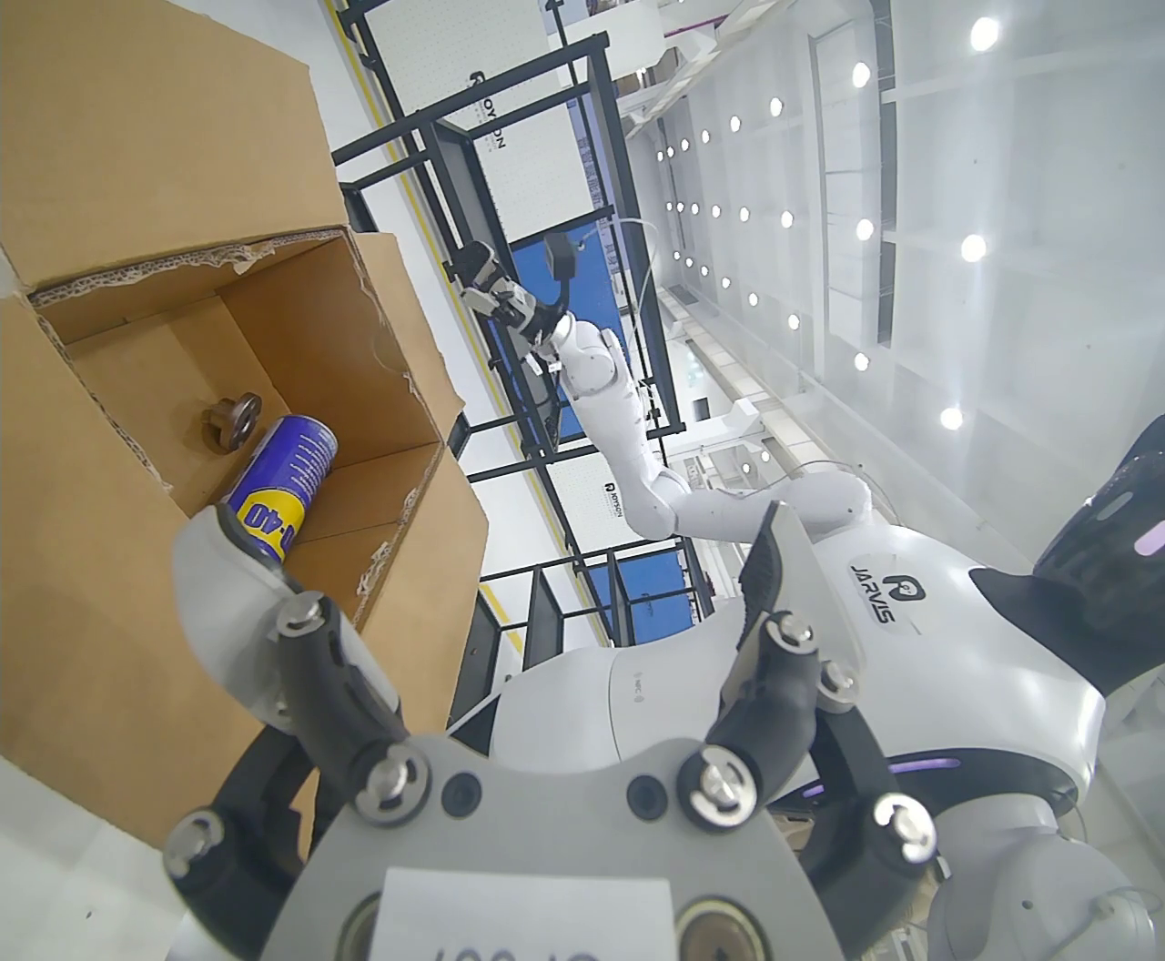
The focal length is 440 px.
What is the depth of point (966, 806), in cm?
31.8
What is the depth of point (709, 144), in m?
5.56
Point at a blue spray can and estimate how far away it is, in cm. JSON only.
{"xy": [281, 482], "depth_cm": 37.1}
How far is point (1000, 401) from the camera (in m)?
3.70
